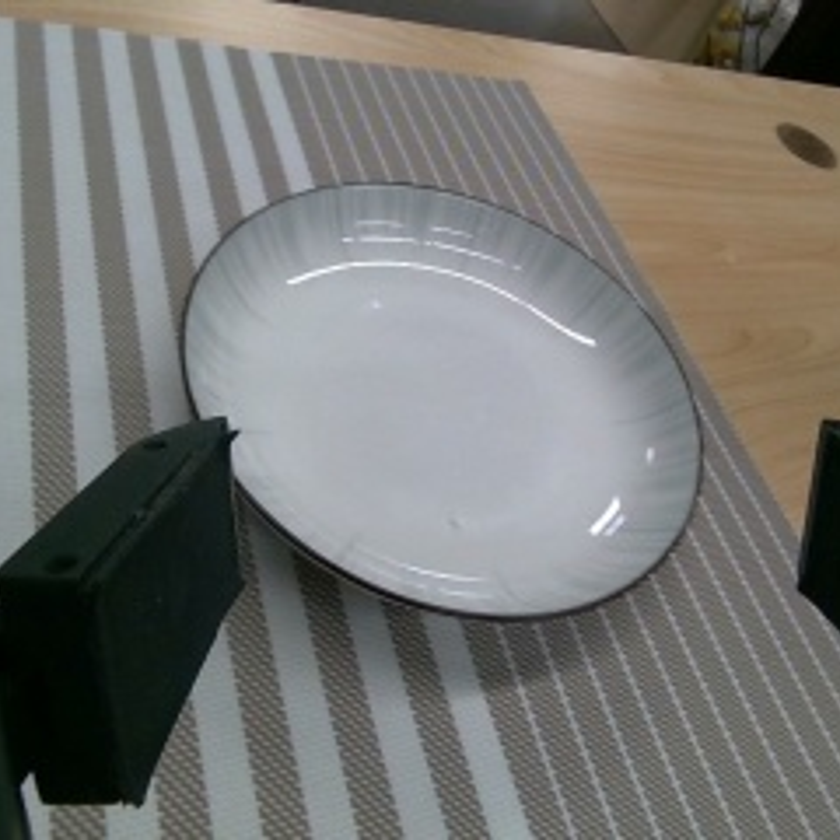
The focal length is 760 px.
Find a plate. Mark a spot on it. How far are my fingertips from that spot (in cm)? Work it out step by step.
Where the fingertips would meet: at (520, 470), depth ≈ 11.4 cm
Plate: at (435, 372), depth ≈ 28.6 cm
Ahead = object depth - fingertip depth = 28.6 - 11.4 = 17.2 cm
Right of the fingertips ≈ -1.7 cm
Down from the fingertips ≈ -2.5 cm
Total distance = sqrt(ahead^2 + right^2 + down^2) = sqrt(17.2^2 + (-1.7)^2 + (-2.5)^2) = 17.5 cm
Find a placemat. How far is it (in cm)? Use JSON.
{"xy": [673, 712], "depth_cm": 23.8}
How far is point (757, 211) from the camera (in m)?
0.444
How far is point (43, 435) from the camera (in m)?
0.224
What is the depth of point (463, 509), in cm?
25.4
